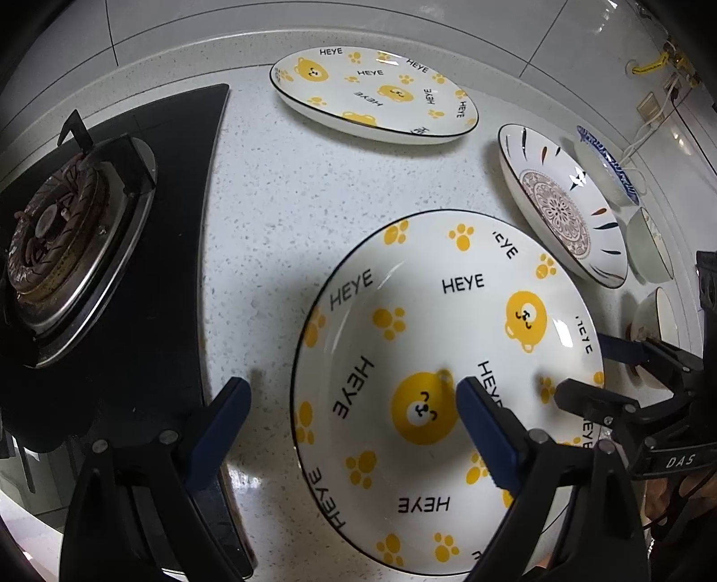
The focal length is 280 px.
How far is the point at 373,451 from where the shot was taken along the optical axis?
0.390ft

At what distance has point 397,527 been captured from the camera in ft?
0.33

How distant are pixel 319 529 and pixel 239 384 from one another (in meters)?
0.09

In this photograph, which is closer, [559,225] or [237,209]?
[237,209]

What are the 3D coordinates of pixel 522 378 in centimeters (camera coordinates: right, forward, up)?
(10.8, 14.9, -5.0)

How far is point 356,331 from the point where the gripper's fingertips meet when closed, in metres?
0.02

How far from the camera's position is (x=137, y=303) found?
122mm

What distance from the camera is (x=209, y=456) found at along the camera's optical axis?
0.07m

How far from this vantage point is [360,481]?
0.11 meters

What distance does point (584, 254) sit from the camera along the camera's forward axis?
21.2 cm

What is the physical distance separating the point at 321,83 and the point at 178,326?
0.27 meters

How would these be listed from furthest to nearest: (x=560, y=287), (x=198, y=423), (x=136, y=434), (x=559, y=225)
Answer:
1. (x=559, y=225)
2. (x=560, y=287)
3. (x=136, y=434)
4. (x=198, y=423)

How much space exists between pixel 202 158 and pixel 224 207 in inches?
2.12

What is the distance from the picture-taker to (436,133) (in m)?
0.21

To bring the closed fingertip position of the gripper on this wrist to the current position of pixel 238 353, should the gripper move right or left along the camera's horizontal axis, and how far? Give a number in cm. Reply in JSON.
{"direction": "left", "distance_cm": 6.1}

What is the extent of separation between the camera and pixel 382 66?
9.64 inches

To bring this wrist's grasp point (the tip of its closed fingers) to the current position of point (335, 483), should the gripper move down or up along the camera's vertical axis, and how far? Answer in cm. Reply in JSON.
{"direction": "down", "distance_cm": 4.3}

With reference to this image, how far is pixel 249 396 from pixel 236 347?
3.5cm

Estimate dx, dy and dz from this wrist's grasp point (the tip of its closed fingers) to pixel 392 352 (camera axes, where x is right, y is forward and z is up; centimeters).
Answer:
(1.9, 0.9, 0.8)

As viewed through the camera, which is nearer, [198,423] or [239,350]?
[198,423]

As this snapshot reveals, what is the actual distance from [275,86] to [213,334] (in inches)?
7.66

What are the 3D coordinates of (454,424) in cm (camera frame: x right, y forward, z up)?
(5.4, 13.2, -6.7)

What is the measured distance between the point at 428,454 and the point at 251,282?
0.440 ft

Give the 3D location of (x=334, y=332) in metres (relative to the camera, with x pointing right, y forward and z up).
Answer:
(-0.010, 0.122, -0.014)

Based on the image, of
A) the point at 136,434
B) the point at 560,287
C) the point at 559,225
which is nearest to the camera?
the point at 136,434

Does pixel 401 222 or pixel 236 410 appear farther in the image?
pixel 401 222

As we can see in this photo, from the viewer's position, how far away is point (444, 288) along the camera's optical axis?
157 millimetres
